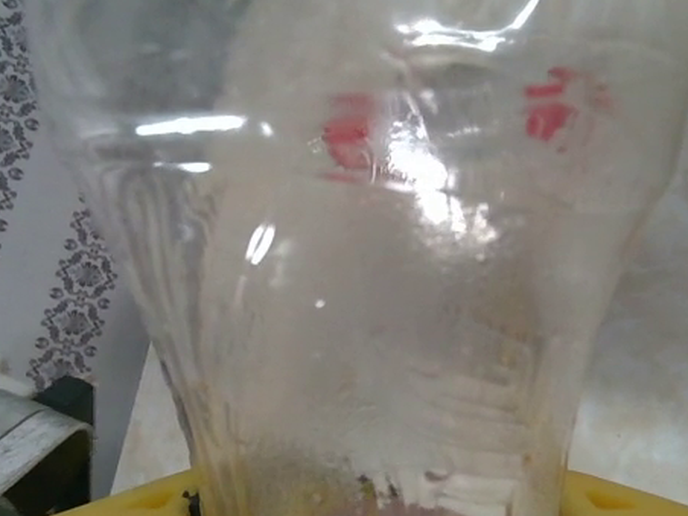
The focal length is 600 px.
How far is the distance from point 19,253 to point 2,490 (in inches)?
26.09

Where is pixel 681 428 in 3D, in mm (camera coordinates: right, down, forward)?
(167, 84, 283)

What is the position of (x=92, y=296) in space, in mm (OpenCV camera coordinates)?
(-306, 47, 744)

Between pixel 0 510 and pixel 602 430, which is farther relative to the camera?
pixel 602 430

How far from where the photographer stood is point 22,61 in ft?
2.270

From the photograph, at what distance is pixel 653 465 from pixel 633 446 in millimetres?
13

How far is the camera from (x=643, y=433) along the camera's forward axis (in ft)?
0.968

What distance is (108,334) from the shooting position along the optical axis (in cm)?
75.8

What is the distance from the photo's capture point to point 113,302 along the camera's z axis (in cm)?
76.2

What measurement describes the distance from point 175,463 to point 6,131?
40.8 cm

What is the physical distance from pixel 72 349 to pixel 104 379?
56mm

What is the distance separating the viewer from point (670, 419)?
0.942 feet

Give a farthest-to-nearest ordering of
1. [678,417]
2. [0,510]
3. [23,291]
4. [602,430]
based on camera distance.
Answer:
[23,291]
[602,430]
[678,417]
[0,510]

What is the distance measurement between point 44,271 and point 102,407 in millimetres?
181

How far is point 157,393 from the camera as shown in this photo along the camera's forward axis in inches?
26.63

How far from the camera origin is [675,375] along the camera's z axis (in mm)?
291

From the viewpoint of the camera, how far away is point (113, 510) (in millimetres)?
77

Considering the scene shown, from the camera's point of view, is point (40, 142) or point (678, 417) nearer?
point (678, 417)

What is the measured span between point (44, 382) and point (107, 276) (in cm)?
14.2

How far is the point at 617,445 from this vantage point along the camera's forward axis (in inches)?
11.90

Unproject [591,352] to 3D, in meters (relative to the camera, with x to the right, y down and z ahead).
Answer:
(0.136, 0.052, 0.319)

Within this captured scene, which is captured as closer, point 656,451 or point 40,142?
point 656,451

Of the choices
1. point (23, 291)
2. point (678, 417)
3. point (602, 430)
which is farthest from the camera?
point (23, 291)
